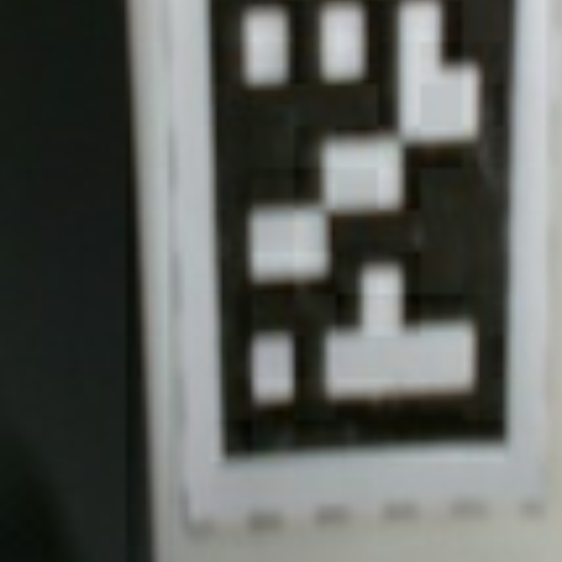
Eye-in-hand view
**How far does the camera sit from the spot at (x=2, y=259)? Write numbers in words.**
Nine inches.

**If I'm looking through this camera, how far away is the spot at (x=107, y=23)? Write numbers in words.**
Eight inches.

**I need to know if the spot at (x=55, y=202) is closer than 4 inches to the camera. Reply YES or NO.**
NO.

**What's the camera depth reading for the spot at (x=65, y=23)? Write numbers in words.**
Eight inches.

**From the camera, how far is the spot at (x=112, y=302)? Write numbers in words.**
Nine inches.

